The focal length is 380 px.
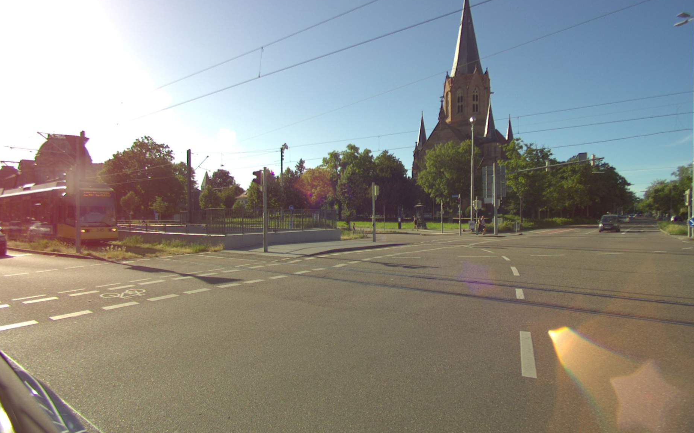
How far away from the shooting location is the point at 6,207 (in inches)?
930

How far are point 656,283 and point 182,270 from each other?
1121 centimetres

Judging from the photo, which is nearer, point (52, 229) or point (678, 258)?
point (678, 258)

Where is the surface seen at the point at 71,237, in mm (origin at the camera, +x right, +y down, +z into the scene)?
(-13407, 1021, 18275)

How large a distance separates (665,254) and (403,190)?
66.3 metres

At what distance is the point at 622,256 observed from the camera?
12.9 meters

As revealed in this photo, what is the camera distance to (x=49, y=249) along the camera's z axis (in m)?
15.8

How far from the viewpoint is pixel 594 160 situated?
95.7ft

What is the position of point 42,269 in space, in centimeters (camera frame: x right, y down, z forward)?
(-918, 156, 1133)

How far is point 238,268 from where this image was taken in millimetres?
10686

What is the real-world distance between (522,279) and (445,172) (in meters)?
58.0

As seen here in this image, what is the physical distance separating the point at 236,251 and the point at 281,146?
4466 cm

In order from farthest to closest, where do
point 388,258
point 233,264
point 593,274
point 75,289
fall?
point 388,258 → point 233,264 → point 593,274 → point 75,289

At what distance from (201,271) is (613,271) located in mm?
10420

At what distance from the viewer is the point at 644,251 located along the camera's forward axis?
15266 millimetres

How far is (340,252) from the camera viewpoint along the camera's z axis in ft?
47.2

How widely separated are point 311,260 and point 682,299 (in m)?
9.01

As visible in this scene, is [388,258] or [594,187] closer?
[388,258]

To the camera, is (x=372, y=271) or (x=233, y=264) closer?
(x=372, y=271)

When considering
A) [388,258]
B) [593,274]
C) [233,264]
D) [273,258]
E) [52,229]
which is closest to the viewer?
[593,274]

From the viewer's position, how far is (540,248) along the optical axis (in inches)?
641

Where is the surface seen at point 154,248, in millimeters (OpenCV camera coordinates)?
(-8888, 1445, 17296)

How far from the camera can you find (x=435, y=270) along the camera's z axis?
9641mm
